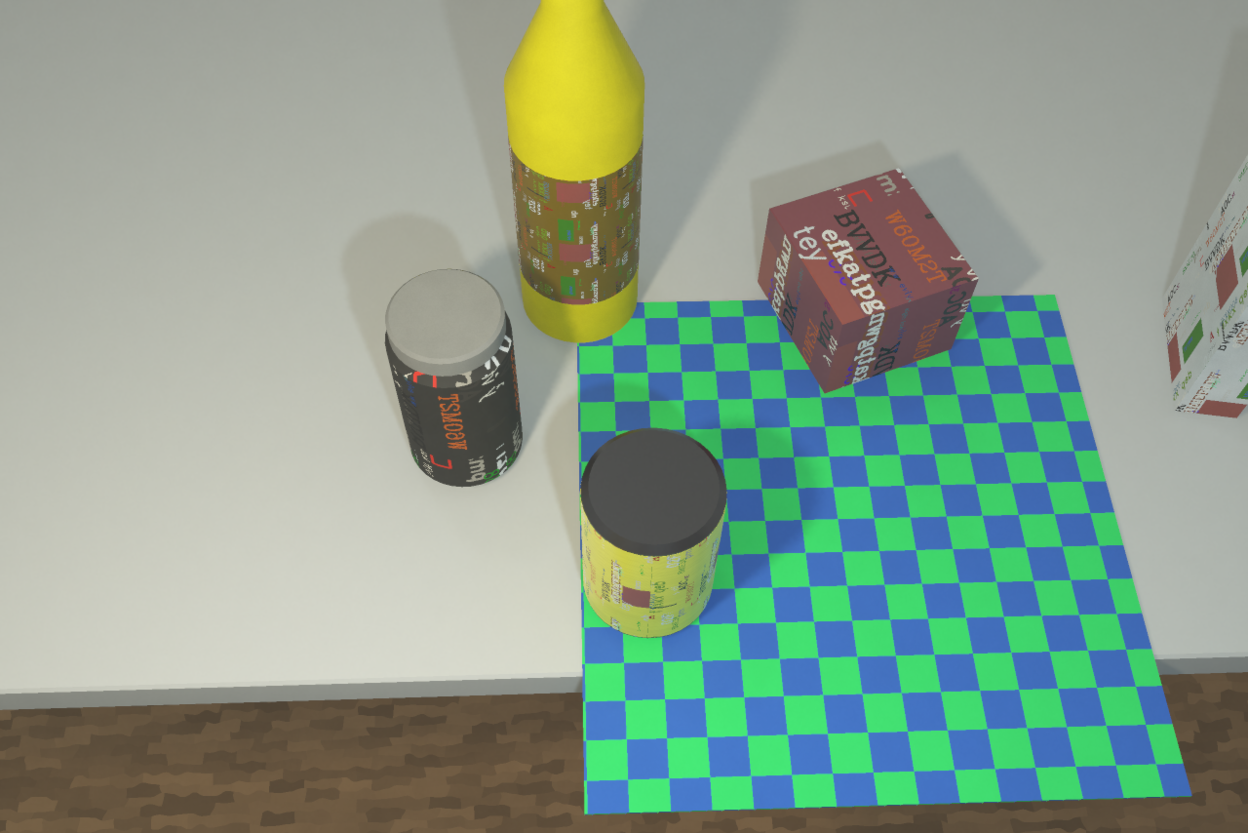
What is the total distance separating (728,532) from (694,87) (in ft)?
1.229

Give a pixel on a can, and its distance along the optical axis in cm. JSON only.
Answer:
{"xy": [650, 531], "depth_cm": 62.5}

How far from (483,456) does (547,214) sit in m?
0.144

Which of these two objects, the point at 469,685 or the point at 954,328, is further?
the point at 954,328

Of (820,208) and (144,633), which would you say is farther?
(820,208)

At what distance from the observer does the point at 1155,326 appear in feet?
2.746

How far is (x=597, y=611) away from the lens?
71.0cm

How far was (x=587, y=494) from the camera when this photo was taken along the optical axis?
636 mm

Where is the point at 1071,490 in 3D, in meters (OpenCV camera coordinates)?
(0.269, 0.044, 0.767)

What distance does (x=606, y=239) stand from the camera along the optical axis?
743 millimetres

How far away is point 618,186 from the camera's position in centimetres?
71.2

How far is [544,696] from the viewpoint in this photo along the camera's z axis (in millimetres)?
1649

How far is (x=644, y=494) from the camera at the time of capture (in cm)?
63.6

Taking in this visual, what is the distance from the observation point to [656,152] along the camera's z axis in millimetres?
916

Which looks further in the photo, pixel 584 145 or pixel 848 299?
pixel 848 299

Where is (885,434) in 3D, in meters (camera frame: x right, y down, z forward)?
(0.162, 0.011, 0.787)

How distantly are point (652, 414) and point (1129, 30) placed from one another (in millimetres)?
521

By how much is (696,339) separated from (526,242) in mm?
134
